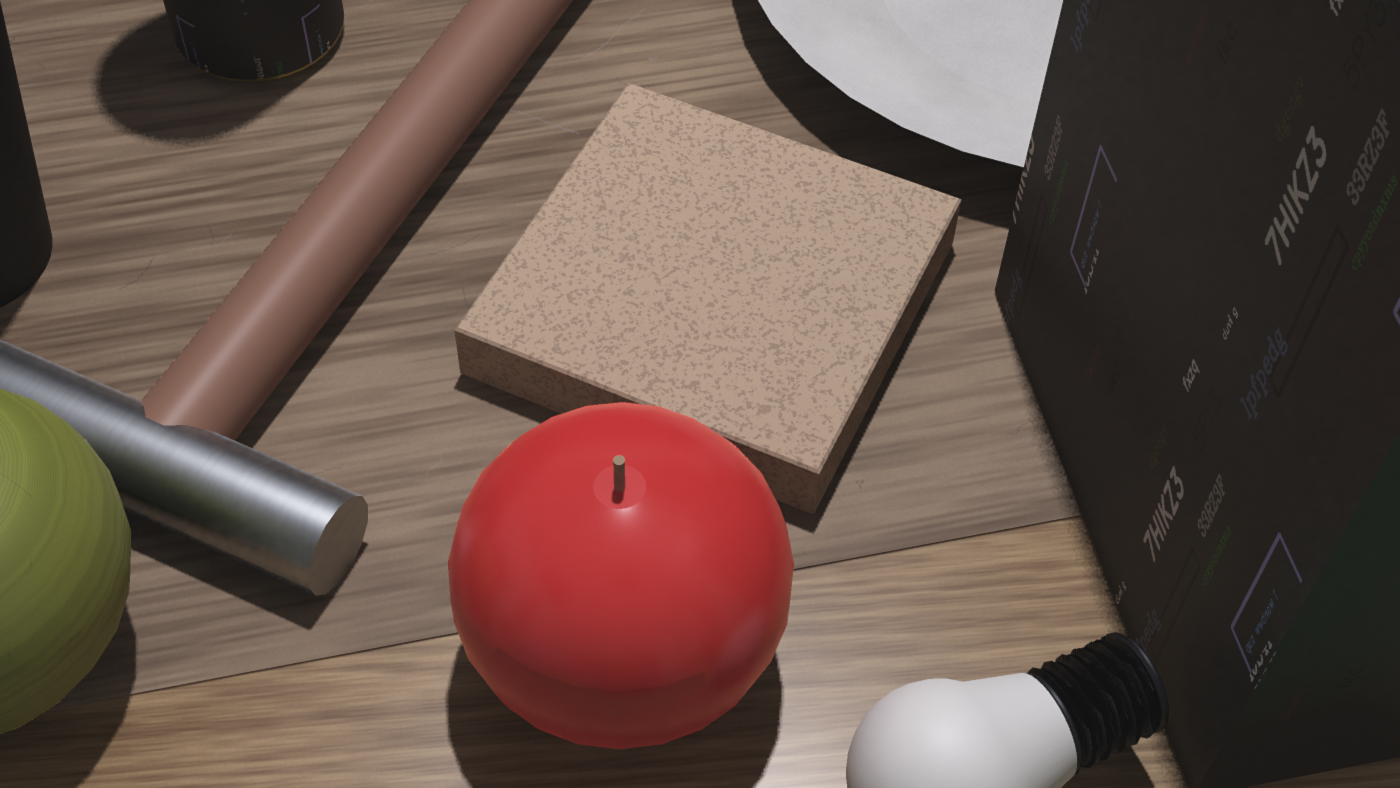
distance camera the bulb at (1012,723)
Tell me briefly. Looks like 40.8 cm.
Any idea how far point (1299,167) is from point (144,521)? Tell me briefly. approx 29.7 cm
So how far away from us is point (742,357) in this picture? Tell me briefly. Close to 48.7 cm.
Which of these two is further from the camera: point (1299,167), point (1090,314)? Answer in a sentence. I'd go with point (1090,314).
